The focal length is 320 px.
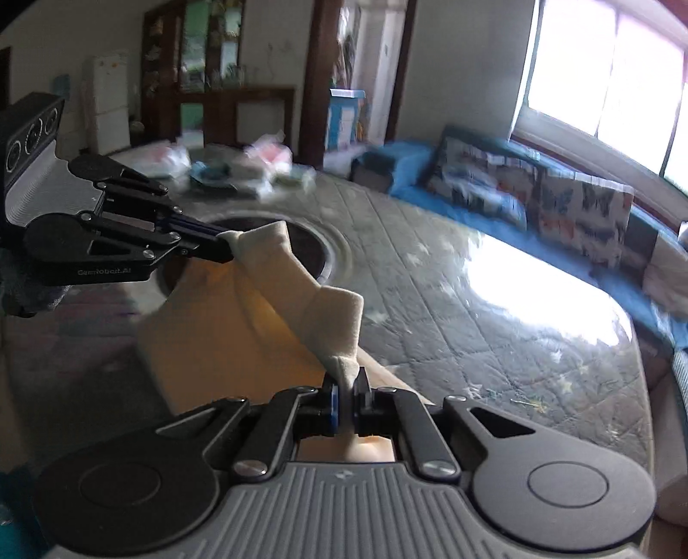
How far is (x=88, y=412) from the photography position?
0.665 feet

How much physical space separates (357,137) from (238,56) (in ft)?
6.006

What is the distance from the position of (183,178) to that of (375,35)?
3.966 metres

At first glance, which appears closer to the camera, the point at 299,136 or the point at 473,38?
the point at 473,38

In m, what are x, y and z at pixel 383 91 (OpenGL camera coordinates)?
(0.514, 2.811, -3.644)

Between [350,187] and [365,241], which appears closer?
[365,241]

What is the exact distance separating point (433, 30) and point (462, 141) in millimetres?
818

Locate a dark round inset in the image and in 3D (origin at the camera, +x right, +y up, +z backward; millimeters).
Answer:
[310, 245], at (-50, 77, -453)

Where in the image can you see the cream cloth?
[301, 301]

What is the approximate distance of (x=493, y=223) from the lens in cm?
147.9

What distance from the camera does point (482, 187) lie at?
1.585 metres

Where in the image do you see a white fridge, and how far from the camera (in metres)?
(110,103), 2.552 metres

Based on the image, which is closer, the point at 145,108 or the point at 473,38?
the point at 473,38

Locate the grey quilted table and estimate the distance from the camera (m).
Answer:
(473,336), 0.348 m

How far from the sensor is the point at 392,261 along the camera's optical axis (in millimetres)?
447

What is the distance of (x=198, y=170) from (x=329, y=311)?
584mm

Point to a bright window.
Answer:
(602, 65)

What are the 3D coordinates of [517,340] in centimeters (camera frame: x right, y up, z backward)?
(21.0, -5.1, -34.9)

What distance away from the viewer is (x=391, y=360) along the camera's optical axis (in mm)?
302

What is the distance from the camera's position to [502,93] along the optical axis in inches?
59.41

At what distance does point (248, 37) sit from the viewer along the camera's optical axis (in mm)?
2025

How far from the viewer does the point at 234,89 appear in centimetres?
191.8
